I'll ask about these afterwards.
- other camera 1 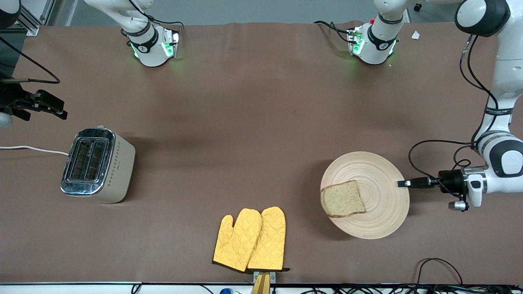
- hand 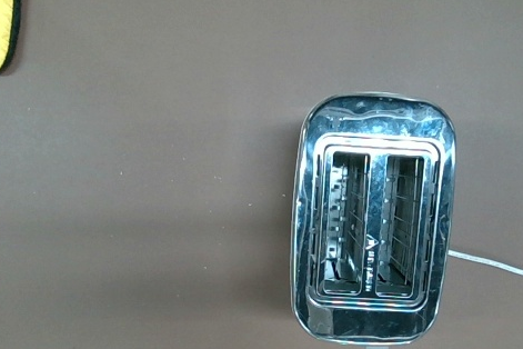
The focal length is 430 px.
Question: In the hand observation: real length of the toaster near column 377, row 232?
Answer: 247 millimetres

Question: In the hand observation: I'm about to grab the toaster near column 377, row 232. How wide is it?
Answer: 154 millimetres

